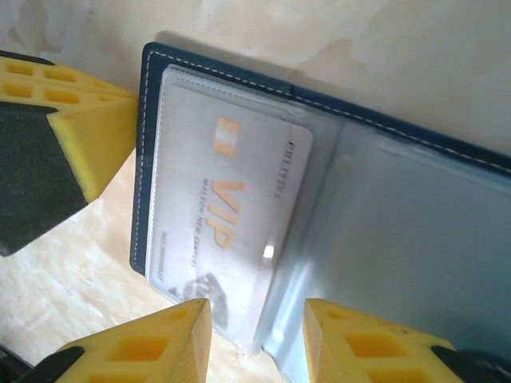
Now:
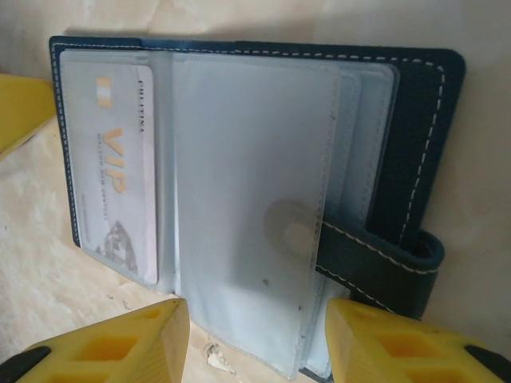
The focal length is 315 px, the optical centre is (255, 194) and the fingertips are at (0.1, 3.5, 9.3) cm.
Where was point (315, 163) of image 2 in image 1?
out of view
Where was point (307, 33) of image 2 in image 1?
out of view
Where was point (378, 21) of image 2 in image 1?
out of view
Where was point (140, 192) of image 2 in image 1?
[255, 257]
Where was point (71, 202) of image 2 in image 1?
[135, 226]
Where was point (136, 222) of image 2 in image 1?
[238, 283]
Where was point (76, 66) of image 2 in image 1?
[188, 95]
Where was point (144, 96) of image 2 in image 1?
[291, 161]
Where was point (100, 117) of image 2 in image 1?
[213, 162]
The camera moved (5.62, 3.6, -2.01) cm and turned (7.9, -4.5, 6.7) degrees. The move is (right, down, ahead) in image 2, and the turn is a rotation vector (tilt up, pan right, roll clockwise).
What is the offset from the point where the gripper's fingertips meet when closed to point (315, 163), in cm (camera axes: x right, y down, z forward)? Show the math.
Match in image 1: out of view, so can't triangulate
Depth by eye ≈ 8.1 cm
Right of the camera = (x − centre x) × depth / focal length = (315 − 255) × 8.1 / 315 = 1.5 cm
Down from the camera = (y − centre y) × depth / focal length = (163 − 194) × 8.1 / 315 = -0.8 cm
Offset = (right, down, depth) − fingertips = (1.5, -0.8, 8.1) − (0.1, 3.5, 9.3) = (1.4, -4.3, -1.2) cm
Would the fingertips close on that exact spot? no
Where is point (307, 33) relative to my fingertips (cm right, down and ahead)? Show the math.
Match in image 1: out of view, so can't triangulate
Depth by eye ≈ 8.3 cm
Right of the camera = (x − centre x) × depth / focal length = (307 − 255) × 8.3 / 315 = 1.4 cm
Down from the camera = (y − centre y) × depth / focal length = (33 − 194) × 8.3 / 315 = -4.2 cm
Offset = (right, down, depth) − fingertips = (1.4, -4.2, 8.3) − (0.1, 3.5, 9.3) = (1.3, -7.7, -1.0) cm
Would the fingertips close on that exact spot? no
